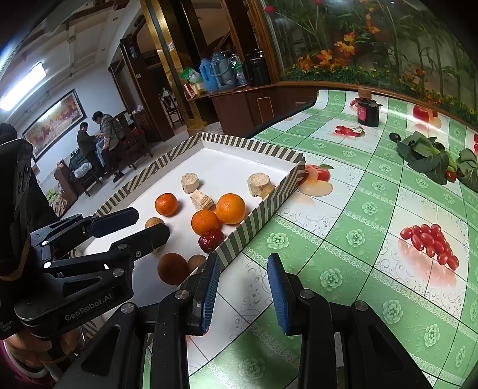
[request] what move in the camera's directions, left/right, up/down and forward/back, gets the orange at (229, 207) to where the brown fruit at (171, 265) is? Measure in millimetres.
[reply] 53 mm to the left, then 55 mm down, then 34 mm back
[request] Estimate the width of the orange at (229, 207): is it below 20 mm?
[reply] No
